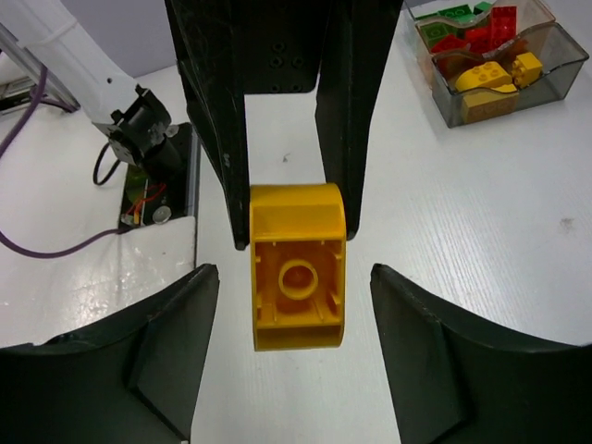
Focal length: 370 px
Is the red lego near <450, 42> down or up from the yellow lego near <297, 219> as it appears in the image? -> Up
Toward the red lego near <450, 42>: must the yellow lego near <297, 219> shift left or right in the frame? -> Right
Please say whether the yellow lego near <297, 219> is too wide for gripper fingers that open to 2 inches. Answer yes or no. -> No
To be at the red lego near <450, 42>, must the yellow lego near <297, 219> go farther from the camera or closer to it? -> Farther
